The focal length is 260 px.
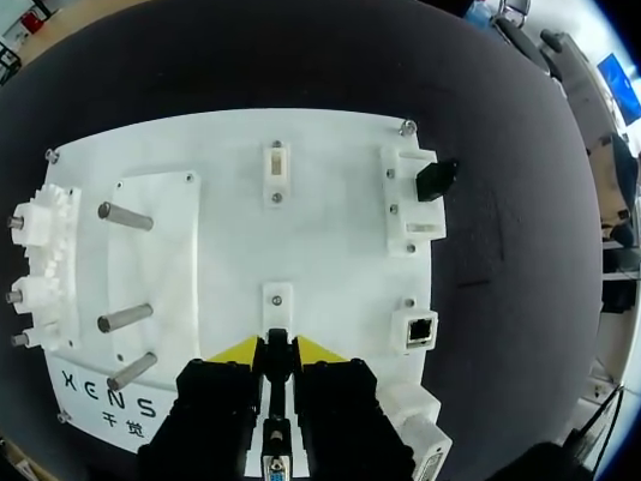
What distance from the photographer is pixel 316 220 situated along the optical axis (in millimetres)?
140

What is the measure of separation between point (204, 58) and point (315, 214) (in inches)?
6.15

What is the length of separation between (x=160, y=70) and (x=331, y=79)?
13.9cm

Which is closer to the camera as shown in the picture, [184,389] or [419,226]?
[184,389]

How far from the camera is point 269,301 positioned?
0.131 m

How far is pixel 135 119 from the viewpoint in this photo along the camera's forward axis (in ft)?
0.444

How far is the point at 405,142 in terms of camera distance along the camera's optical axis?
0.153 metres

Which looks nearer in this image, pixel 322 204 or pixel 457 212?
pixel 322 204

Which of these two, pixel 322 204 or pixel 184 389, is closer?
pixel 184 389

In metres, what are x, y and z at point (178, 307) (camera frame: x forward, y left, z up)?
(0.119, 0.077, -0.037)

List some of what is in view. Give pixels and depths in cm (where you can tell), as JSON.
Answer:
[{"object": "white multi-pin socket", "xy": [433, 460]}, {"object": "Ethernet socket", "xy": [421, 325], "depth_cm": 12.7}, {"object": "black connector", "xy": [433, 180], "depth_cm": 10.9}, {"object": "black multi-pin plug", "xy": [275, 454], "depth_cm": 8.8}, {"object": "board", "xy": [220, 172], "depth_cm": 13.5}]

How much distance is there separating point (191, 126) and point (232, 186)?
53 millimetres

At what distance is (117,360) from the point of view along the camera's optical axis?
109 mm

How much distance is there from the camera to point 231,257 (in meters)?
0.131

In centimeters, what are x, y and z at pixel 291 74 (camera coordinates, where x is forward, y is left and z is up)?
(15.5, 1.7, 12.0)

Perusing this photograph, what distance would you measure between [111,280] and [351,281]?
0.145m

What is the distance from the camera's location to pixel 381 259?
0.471 ft

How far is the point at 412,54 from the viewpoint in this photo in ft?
0.574
